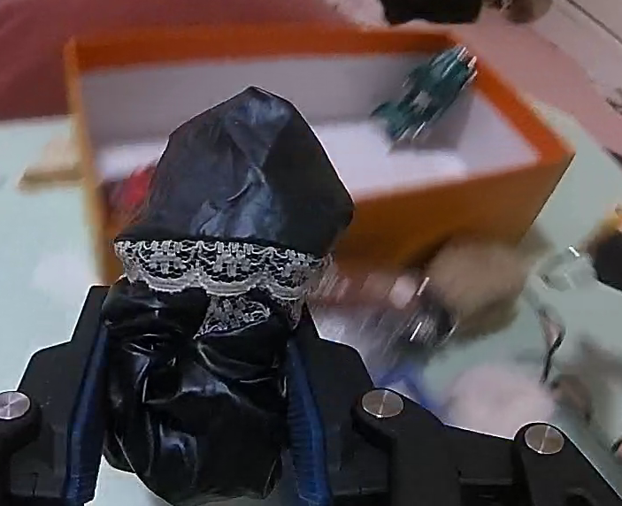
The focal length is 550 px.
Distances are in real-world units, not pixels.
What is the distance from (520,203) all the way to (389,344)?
116 mm

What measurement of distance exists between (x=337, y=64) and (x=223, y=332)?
24.9 cm

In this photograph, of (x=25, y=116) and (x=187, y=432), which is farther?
(x=25, y=116)

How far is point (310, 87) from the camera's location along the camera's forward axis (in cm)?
31.0

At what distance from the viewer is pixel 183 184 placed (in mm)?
93

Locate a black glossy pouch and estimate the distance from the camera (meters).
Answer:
[226, 268], 0.090 meters

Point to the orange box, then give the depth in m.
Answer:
(478, 197), 0.240 m

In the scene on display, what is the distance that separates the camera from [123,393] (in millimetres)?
90

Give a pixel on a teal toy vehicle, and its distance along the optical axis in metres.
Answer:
(429,100), 0.315 metres

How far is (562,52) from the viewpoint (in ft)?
3.543

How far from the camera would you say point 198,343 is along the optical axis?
0.300 ft

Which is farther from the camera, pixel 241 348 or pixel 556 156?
pixel 556 156

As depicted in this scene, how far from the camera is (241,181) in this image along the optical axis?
92 millimetres

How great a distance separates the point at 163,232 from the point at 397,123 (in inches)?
10.47

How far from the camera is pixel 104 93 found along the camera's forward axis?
0.254 metres

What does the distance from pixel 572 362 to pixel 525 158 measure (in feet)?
0.377

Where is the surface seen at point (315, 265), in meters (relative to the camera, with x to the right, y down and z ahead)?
(0.001, 0.002, 0.093)

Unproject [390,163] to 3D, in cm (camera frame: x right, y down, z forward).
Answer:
(4.9, -5.3, 32.5)

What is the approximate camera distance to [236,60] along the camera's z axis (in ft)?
0.907

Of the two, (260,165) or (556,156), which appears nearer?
(260,165)
